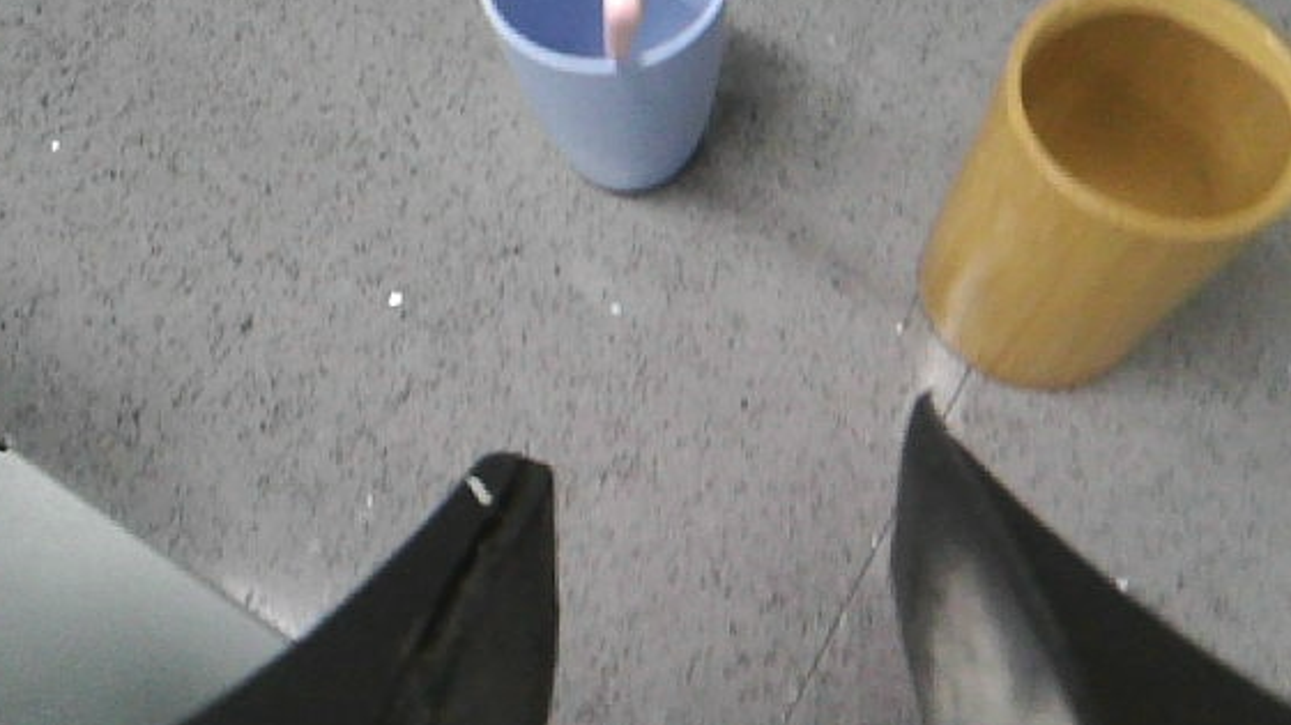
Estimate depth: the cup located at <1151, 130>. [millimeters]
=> 358 mm
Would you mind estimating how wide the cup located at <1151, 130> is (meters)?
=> 0.079 m
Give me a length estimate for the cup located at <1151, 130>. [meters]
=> 0.144 m
